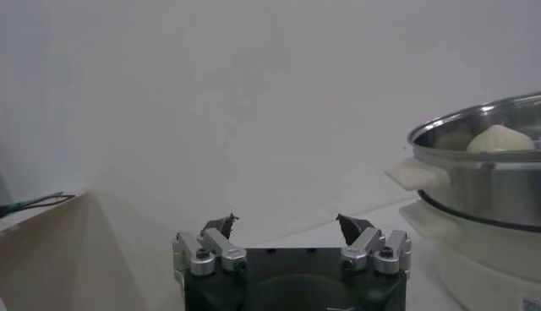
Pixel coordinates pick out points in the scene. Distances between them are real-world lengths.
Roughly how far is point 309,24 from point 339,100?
176mm

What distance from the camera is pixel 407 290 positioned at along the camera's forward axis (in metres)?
0.409

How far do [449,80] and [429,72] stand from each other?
53 mm

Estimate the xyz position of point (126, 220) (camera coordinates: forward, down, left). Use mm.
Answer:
(668, 153, 352)

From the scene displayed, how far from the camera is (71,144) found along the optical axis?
24.42 inches

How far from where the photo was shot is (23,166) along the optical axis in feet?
2.054

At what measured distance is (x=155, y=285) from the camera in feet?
2.339

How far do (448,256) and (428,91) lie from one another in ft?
1.423

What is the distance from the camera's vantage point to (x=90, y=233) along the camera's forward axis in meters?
0.671

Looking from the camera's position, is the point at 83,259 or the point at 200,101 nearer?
the point at 200,101

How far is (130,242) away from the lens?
0.681 meters

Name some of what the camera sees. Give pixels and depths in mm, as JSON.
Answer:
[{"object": "bun", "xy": [501, 139], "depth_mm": 371}]

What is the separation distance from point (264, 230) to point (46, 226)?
1.717 feet

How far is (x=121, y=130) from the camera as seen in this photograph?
62.1 cm

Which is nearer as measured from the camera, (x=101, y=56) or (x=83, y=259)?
(x=101, y=56)

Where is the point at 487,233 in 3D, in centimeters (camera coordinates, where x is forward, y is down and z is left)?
(27.8, 7.8, -21.8)

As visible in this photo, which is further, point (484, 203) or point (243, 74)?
point (243, 74)

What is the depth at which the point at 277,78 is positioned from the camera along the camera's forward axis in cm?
61.9
